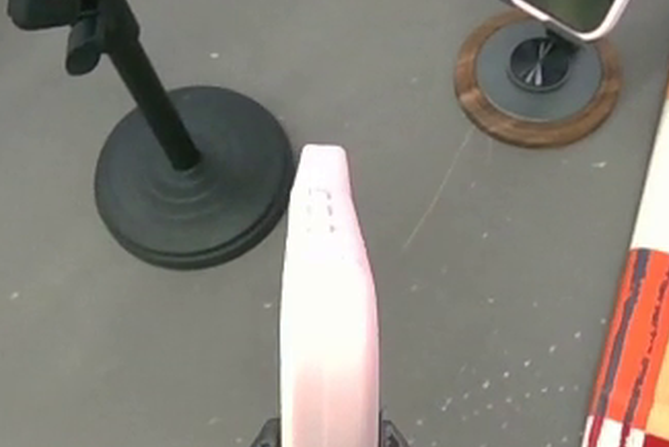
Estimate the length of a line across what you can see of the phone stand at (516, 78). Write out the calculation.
Real size: about 9.2 cm
Edges: (457, 58), (611, 111)
Size in pixels = sqrt((611 - 457)^2 + (111 - 58)^2) = 163 px
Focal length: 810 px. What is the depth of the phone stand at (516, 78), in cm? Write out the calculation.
Distance from the camera = focal length * real size / size in pixels = 810 * 9.2 / 163 = 45.7 cm
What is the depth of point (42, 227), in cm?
45.7
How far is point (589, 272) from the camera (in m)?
0.423
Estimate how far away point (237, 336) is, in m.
0.426
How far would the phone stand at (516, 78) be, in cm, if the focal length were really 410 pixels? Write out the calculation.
Distance from the camera = focal length * real size / size in pixels = 410 * 9.2 / 163 = 23.1 cm
